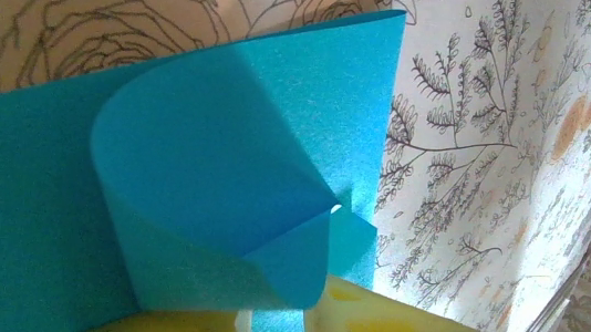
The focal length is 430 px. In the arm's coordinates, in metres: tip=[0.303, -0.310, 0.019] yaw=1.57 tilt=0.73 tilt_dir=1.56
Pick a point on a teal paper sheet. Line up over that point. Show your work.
Teal paper sheet: at (242, 172)
Where the gripper would land: (263, 285)
Offset right in the picture ≈ -0.005 m
Offset up in the picture ≈ 0.032 m
Picture right, in the arm's axes = (cos(yaw), sin(yaw)) = (cos(1.57), sin(1.57)) = (0.001, 1.000)
Picture up, in the arm's axes = (-sin(yaw), cos(yaw)) = (-1.000, 0.001)
Move = offset right × picture right + offset up × picture up = -0.005 × (0.001, 1.000) + 0.032 × (-1.000, 0.001) = (-0.032, -0.005) m
New position = tip + move = (0.303, -0.310) + (-0.032, -0.005) = (0.271, -0.315) m
Distance to move = √((-0.032)² + (-0.005)²) = 0.032 m
Lined up before moving (within 0.02 m)? 0.032 ≥ 0.02, so no
